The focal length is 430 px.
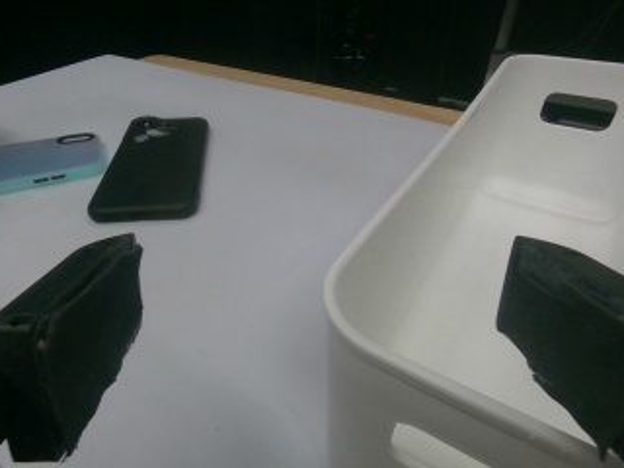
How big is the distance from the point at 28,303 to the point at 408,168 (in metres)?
0.327

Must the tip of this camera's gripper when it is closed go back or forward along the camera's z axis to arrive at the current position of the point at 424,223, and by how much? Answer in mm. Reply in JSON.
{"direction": "forward", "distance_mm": 85}

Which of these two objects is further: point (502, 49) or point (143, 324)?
point (502, 49)

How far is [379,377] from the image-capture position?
0.319ft

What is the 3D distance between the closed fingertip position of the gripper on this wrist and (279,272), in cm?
14.1

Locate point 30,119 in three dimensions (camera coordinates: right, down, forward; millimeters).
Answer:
(-302, -123, 428)

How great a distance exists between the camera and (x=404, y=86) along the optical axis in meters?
1.957

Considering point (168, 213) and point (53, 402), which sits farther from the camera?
point (168, 213)

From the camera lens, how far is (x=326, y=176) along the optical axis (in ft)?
1.126

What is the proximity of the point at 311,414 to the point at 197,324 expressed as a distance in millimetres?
75

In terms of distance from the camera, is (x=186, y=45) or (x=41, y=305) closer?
(x=41, y=305)

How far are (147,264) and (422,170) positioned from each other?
0.174m

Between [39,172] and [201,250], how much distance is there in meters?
0.167

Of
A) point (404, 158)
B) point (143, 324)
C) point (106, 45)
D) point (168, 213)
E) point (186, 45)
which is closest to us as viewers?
point (143, 324)

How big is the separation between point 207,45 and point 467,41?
95.6 centimetres

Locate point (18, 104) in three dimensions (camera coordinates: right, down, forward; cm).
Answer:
(-34.3, -15.2, 46.5)

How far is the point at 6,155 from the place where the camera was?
0.341 m

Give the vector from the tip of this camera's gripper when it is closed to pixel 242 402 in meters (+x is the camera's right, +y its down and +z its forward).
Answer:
(-0.030, 0.068, 0.072)

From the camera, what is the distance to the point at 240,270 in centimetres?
25.2

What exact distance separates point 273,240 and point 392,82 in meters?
1.969

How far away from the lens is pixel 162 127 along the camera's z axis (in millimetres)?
390

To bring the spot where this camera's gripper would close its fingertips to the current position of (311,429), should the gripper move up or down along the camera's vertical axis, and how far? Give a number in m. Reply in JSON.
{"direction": "down", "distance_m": 0.075}

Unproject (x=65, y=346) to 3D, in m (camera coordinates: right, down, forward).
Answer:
(-0.038, 0.017, 0.061)

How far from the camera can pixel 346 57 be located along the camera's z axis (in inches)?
70.14

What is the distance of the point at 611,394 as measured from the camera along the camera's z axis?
0.069 metres

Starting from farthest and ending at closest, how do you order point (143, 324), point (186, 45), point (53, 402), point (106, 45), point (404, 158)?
point (186, 45) → point (106, 45) → point (404, 158) → point (143, 324) → point (53, 402)

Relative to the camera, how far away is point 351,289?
0.425 ft
